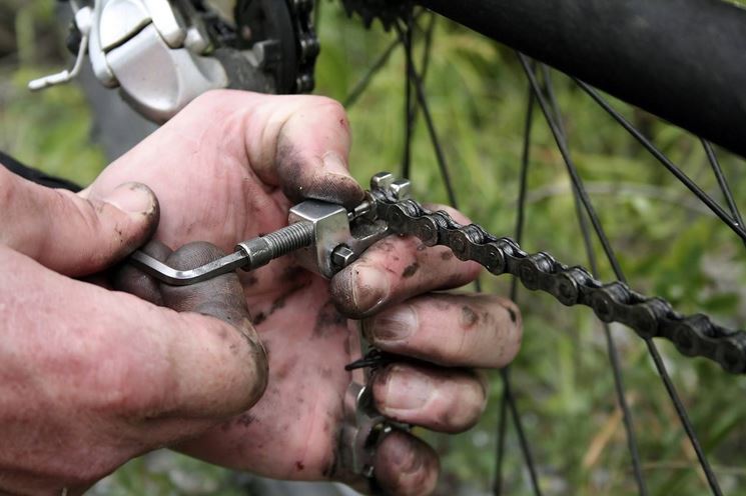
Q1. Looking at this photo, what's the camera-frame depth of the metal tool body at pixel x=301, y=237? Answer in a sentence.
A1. I'd say 42.9 cm.

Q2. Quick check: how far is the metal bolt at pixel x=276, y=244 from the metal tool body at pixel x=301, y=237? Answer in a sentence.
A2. My estimate is 0.8 cm.

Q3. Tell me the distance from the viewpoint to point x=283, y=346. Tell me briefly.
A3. Roughly 49.0 cm.

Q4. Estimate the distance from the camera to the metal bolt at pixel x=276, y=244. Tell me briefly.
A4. Estimated at 42.4 cm.

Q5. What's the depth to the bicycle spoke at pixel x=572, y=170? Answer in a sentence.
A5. That's 47.3 cm.

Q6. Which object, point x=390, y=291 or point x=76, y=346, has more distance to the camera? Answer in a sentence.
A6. My answer is point x=390, y=291.

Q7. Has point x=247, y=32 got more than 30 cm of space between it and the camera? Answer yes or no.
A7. yes

